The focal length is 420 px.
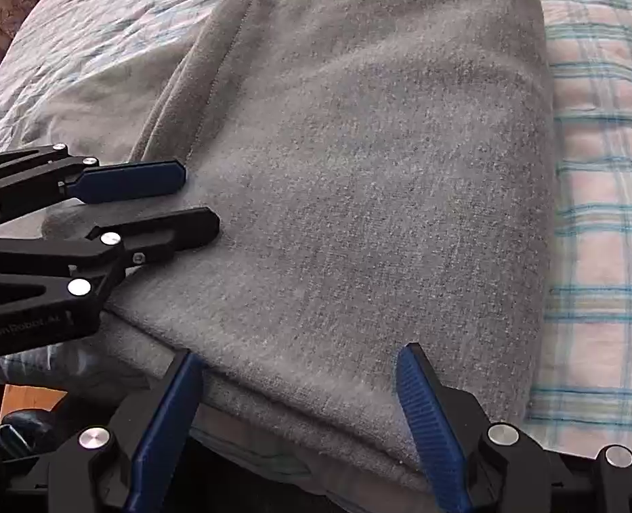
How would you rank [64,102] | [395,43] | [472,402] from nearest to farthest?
[472,402]
[395,43]
[64,102]

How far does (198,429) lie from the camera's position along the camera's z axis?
0.15m

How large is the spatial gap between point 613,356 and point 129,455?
138 mm

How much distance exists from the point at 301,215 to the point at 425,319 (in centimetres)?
6.4

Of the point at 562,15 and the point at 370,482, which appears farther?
the point at 562,15

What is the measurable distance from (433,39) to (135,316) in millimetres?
178

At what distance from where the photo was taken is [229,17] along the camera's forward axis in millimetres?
228

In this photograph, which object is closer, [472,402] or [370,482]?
[472,402]

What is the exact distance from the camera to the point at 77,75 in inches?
16.68

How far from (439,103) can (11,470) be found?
0.18m

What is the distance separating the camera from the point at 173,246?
0.530 feet

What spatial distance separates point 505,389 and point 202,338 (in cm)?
10.1

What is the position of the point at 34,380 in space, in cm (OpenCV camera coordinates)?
(-17.4, 7.8, 20.8)

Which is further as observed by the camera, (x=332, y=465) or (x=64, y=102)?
(x=64, y=102)

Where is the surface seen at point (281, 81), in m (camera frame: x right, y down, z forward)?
(-0.018, -0.095, 0.211)

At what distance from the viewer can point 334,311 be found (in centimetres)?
13.7

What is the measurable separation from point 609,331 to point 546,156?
66 mm

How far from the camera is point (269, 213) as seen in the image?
0.550 feet

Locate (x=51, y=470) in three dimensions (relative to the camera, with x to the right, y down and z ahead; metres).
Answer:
(-0.049, 0.041, 0.059)

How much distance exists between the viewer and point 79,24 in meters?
0.51

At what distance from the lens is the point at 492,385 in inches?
4.26

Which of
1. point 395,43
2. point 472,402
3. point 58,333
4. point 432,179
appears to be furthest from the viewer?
point 395,43

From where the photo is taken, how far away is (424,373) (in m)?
0.10
